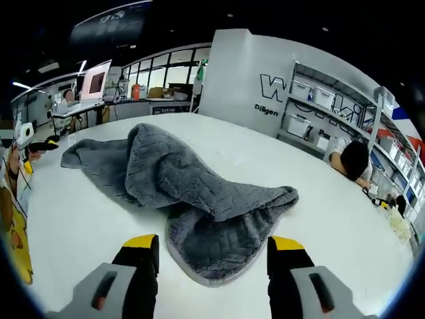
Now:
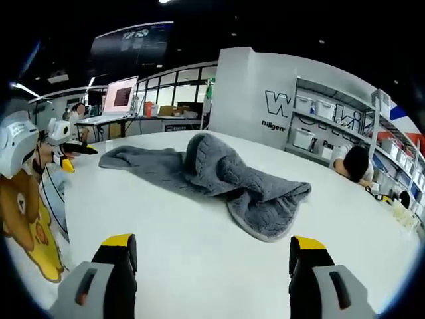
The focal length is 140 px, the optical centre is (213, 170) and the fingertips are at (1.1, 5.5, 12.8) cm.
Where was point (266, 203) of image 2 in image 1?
[223, 223]
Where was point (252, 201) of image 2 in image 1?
[201, 221]
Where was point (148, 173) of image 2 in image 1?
[93, 174]
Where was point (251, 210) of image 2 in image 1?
[197, 234]
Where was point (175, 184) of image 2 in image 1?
[114, 190]
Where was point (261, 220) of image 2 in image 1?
[204, 255]
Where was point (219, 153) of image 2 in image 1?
[157, 151]
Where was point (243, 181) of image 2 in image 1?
[183, 194]
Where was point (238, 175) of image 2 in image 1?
[176, 185]
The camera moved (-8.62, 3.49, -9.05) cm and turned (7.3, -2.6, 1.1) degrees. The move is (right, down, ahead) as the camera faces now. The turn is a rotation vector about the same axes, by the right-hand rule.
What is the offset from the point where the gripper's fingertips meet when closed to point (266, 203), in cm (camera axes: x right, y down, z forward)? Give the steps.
Match in image 1: (223, 223)
Lens distortion: small
With the camera's turn undone = (223, 223) rotated by (-7.3, 2.6, -1.1) degrees = (231, 245)
Disparity in y = 245 - 203 = 42 px
Pixels from centre = 245 - 170 = 75 px
Depth = (focal length * move down - pixels from centre * move ahead) / disparity = (140 * 3.49 - 75 * (-9.05)) / 42 = (488.6 - (-678.75)) / 42 = 1167.35 / 42 = 27.8 cm
Right of the camera ~ 11.4 cm
Down from the camera ~ 7.0 cm
Offset = (right, down, depth) - fingertips = (11.4, 7.0, 27.8) - (1.1, 5.5, 12.8) = (10.3, 1.5, 15.0) cm
Between the fingers? no
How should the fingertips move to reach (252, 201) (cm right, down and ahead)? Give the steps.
Match in image 1: (201, 221)
Lens distortion: small
With the camera's turn undone = (201, 221) rotated by (-7.3, 2.6, -1.1) degrees = (208, 242)
Disparity in x = 208 - 252 = -44 px
Pixels from centre = 208 - 213 = -5 px
Depth = (focal length * move right - pixels from centre * move ahead) / disparity = (140 * (-8.62) - (-5) * (-9.05)) / (-44) = (-1206.8 - 45.25) / (-44) = -1252.05 / (-44) = 28.5 cm
Right of the camera ~ 8.2 cm
Down from the camera ~ 6.6 cm
Offset = (right, down, depth) - fingertips = (8.2, 6.6, 28.5) - (1.1, 5.5, 12.8) = (7.1, 1.1, 15.7) cm
Between the fingers? no
